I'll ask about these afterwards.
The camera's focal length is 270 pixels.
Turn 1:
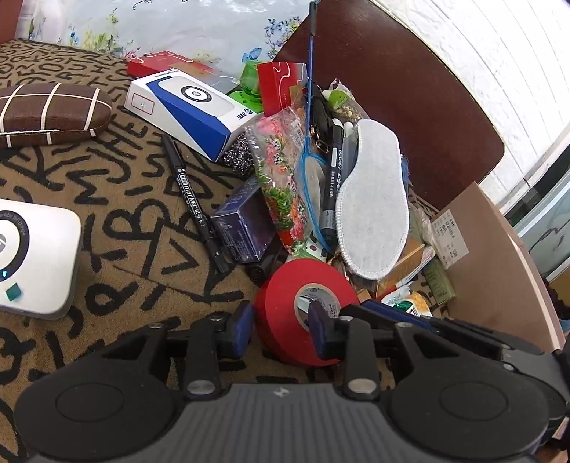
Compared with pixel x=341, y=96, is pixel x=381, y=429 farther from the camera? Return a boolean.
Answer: False
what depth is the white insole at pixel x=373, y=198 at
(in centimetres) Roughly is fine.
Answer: Around 25 centimeters
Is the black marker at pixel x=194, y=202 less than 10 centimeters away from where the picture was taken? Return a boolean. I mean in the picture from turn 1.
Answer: False
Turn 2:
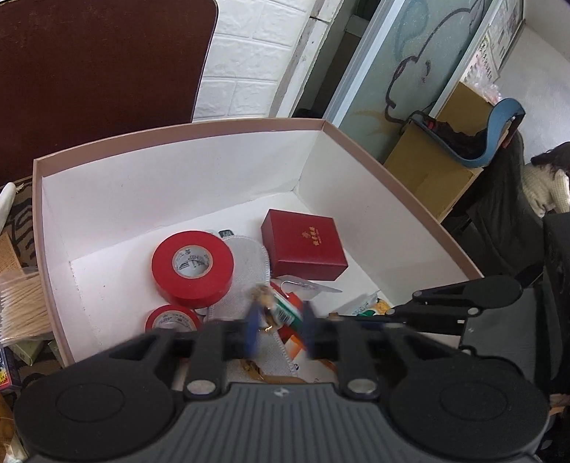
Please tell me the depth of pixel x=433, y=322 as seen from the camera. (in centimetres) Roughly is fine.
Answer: Around 16 centimeters
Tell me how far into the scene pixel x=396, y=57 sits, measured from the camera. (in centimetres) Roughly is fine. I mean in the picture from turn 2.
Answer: Around 59 centimeters
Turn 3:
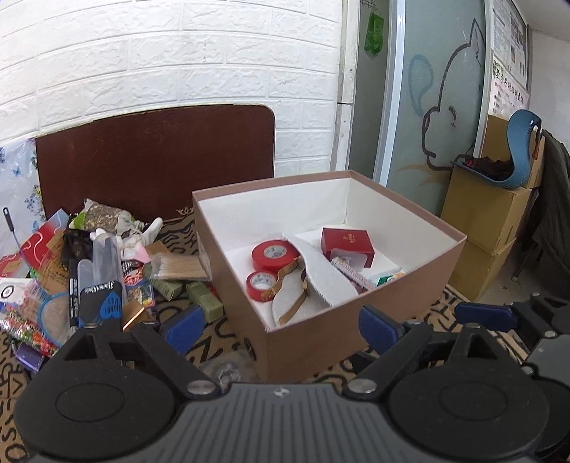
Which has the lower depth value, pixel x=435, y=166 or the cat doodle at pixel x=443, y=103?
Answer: The cat doodle at pixel x=443, y=103
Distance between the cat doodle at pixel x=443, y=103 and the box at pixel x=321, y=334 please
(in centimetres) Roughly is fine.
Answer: Around 103 centimeters
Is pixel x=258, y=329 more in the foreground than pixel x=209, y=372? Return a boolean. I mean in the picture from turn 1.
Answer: False
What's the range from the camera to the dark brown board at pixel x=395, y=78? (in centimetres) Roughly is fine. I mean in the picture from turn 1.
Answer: Around 37 centimeters
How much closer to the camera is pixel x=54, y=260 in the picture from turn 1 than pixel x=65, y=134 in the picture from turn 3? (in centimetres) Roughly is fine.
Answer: 26 centimeters
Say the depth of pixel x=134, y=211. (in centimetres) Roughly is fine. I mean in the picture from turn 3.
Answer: Around 49 centimeters
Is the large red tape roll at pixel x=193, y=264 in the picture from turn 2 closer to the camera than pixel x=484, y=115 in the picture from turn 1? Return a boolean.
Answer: True
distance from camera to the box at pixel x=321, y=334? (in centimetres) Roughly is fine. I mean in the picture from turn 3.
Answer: Around 22 centimeters
